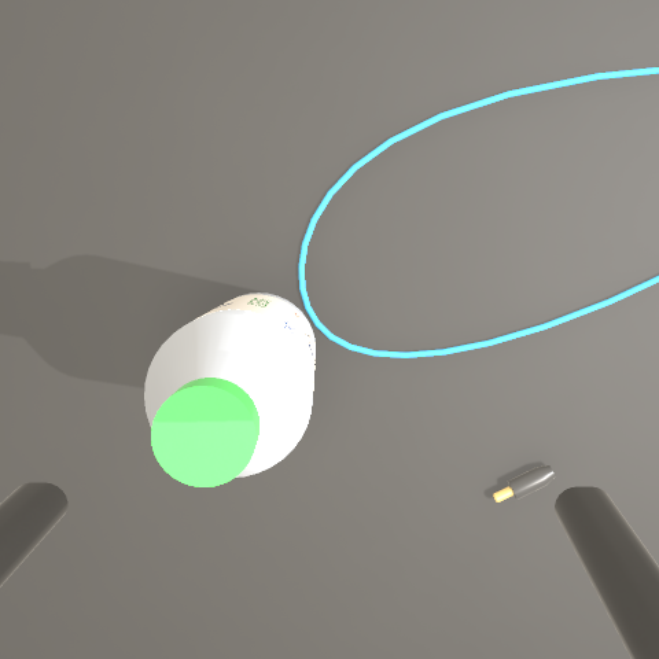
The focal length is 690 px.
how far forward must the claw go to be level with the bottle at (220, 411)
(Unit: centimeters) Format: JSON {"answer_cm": 5.2}
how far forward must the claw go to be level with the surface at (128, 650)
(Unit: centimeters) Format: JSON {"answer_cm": 20.2}
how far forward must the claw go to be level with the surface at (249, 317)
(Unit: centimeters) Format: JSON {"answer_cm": 10.8}
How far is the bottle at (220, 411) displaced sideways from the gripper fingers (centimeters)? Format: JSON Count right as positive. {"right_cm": -3.0}
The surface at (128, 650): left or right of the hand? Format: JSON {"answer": "left"}
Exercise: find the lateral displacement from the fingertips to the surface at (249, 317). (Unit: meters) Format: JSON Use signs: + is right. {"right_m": -0.031}
